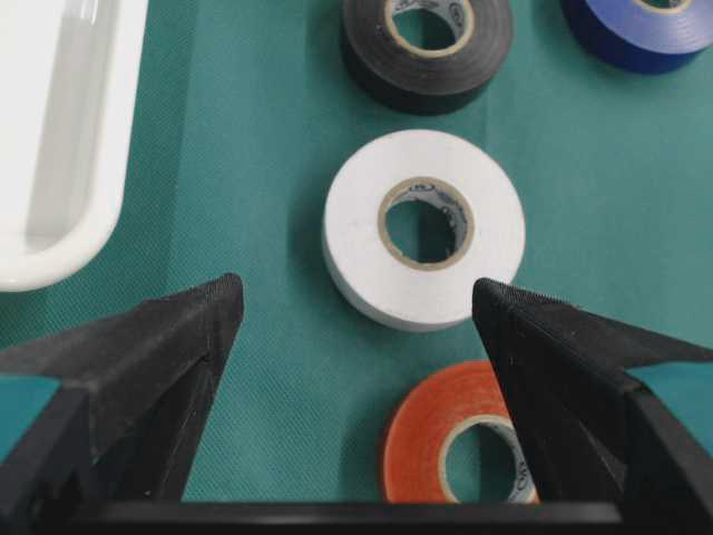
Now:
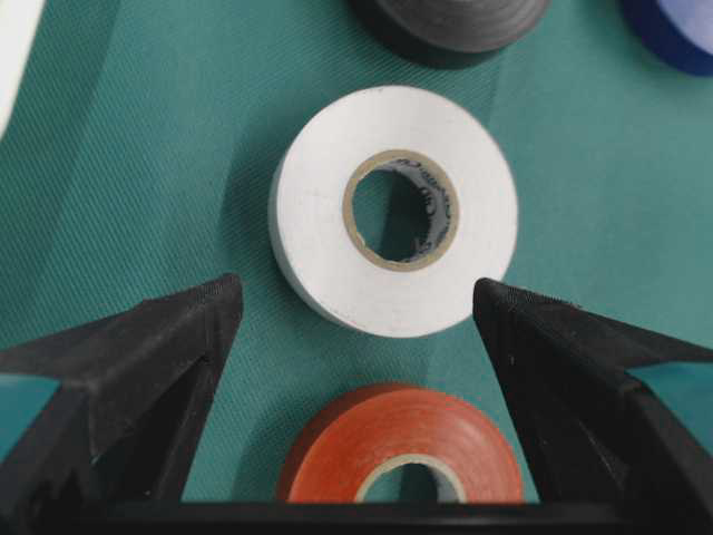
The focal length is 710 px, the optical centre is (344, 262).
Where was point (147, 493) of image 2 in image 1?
on the gripper
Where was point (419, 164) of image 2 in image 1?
[433, 186]
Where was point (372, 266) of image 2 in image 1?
[411, 271]
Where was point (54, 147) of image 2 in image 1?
[154, 232]
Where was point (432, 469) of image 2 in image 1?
[500, 426]
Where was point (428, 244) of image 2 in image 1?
[456, 249]
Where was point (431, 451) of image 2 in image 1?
[495, 411]
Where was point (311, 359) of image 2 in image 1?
[381, 359]
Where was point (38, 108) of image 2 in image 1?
[138, 207]
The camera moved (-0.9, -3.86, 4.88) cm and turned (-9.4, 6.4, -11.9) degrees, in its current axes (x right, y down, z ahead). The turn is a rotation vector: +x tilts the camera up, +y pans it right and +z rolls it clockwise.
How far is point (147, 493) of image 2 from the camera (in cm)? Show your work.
Match in image 1: it moves with the camera, so can't triangulate
Estimated depth ≈ 12.4 cm
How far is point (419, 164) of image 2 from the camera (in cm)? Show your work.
Match in image 1: (433, 186)
Lens distortion: small
Without the rotation = (433, 186) rotated by (9.4, -6.4, 11.9) degrees = (381, 79)
Shift in y = 79 - 164 = -85 px
Pixels from centre = 79 - 262 = -183 px
Depth = (focal length × move down - pixels from centre × move ahead) / shift = (710 × (-3.86) - (-183) × 4.88) / (-85) = (-2740.6 - (-893.04)) / (-85) = -1847.56 / (-85) = 21.7 cm
